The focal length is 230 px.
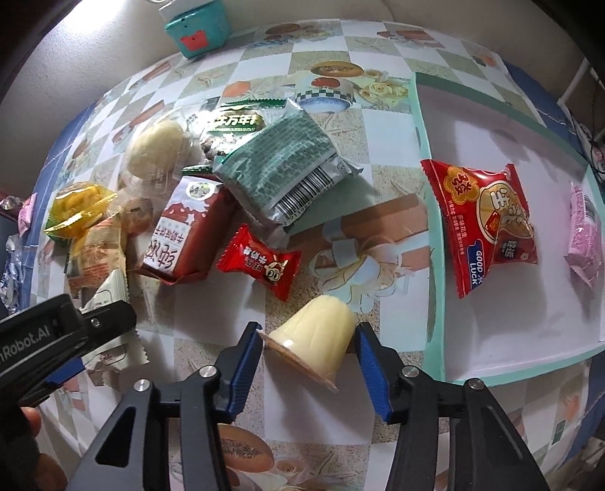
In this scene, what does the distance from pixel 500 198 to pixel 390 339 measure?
0.325ft

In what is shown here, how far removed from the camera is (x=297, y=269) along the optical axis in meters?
0.129

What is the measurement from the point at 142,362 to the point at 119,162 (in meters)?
0.228

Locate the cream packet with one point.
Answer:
[113,351]

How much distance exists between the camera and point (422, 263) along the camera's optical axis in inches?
5.15

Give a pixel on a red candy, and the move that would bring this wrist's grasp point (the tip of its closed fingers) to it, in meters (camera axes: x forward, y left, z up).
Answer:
(261,260), offset (-0.007, 0.025, 0.040)

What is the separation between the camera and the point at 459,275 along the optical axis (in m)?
0.101

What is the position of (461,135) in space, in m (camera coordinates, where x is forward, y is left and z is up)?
(0.144, -0.133, 0.112)

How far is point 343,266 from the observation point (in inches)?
5.33

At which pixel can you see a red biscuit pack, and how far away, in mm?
(181, 234), 122 mm

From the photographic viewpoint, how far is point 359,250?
0.136 meters

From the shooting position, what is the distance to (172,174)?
14.7 cm

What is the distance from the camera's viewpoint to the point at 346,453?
11.0 centimetres

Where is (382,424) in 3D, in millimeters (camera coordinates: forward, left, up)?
(113, -46, -97)

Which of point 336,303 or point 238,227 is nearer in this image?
point 336,303

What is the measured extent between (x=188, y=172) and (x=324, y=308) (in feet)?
0.454

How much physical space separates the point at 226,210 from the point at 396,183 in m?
0.113

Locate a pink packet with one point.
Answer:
(585,234)

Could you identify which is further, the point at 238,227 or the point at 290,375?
the point at 238,227

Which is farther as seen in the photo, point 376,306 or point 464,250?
point 376,306

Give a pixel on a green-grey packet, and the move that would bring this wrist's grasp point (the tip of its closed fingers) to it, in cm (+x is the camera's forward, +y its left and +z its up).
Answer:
[287, 170], offset (-1.3, 1.2, 8.8)

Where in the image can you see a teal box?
[197, 27]

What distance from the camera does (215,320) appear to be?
0.136 metres
